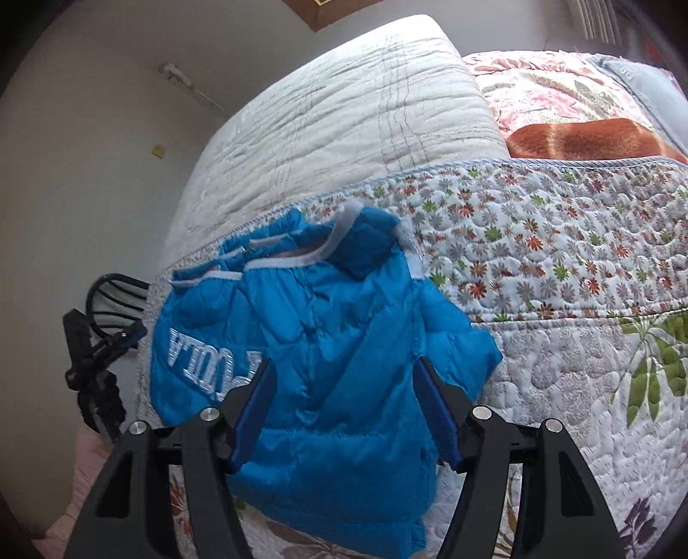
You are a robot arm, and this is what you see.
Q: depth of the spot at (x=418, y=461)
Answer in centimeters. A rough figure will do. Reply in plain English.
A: From where the picture was taken, the spot at (x=418, y=461) is about 13 cm away.
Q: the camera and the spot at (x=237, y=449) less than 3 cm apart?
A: No
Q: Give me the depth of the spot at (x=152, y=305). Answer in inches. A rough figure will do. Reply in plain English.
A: From where the picture was taken, the spot at (x=152, y=305) is about 25 in away.
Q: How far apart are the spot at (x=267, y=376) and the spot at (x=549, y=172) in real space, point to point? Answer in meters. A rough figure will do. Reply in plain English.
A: The 3D distance between the spot at (x=267, y=376) and the spot at (x=549, y=172) comes to 0.27 m.
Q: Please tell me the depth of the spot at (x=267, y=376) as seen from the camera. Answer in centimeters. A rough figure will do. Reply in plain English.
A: The spot at (x=267, y=376) appears at a camera distance of 10 cm.
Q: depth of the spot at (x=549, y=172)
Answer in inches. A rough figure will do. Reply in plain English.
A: Looking through the camera, the spot at (x=549, y=172) is about 7 in away.
